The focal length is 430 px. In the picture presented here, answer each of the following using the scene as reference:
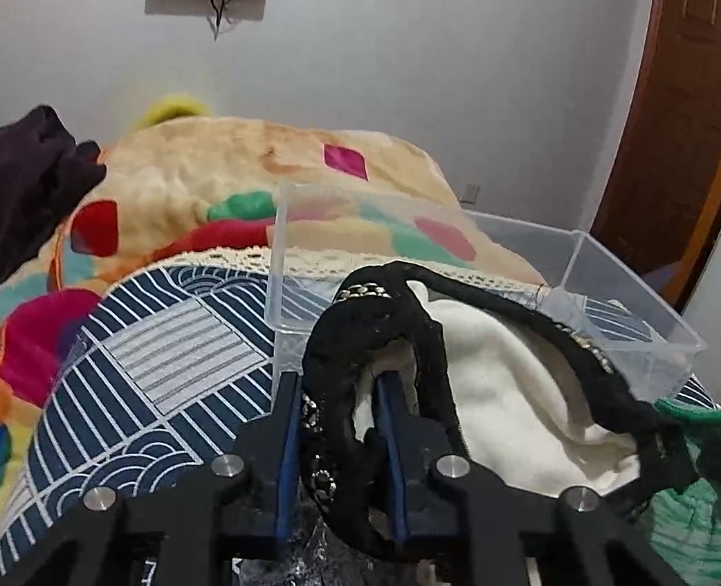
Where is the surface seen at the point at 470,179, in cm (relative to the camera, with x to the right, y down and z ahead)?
(49.5, -50.5, 182.1)

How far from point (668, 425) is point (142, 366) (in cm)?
23.5

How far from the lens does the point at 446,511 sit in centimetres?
7.0

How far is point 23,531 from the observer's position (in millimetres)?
108

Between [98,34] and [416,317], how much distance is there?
1.52m

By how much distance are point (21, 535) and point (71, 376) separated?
9.9cm

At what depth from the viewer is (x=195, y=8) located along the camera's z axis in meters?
1.09

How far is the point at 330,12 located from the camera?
1242mm

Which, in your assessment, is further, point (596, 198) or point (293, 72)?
point (596, 198)

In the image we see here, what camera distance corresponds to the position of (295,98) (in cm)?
138.9

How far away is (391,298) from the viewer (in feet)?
0.38

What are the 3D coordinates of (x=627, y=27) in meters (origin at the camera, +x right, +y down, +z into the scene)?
(1.428, -1.369, 1.580)

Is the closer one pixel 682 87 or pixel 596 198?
pixel 682 87

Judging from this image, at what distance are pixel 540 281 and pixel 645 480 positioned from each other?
28.3 cm

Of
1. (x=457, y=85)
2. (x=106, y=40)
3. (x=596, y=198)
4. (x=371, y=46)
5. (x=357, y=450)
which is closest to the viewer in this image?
(x=357, y=450)

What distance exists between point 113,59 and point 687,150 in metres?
2.40

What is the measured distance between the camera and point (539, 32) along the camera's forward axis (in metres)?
1.49

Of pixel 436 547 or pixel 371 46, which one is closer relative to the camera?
pixel 436 547

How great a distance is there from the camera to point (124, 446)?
0.520 ft

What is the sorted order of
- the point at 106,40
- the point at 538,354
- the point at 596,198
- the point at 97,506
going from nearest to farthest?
the point at 97,506 < the point at 538,354 < the point at 106,40 < the point at 596,198

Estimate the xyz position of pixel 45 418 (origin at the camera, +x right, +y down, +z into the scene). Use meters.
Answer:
(-0.157, 0.065, 0.164)

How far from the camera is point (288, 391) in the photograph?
0.350 feet

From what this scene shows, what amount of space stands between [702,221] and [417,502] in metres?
1.40
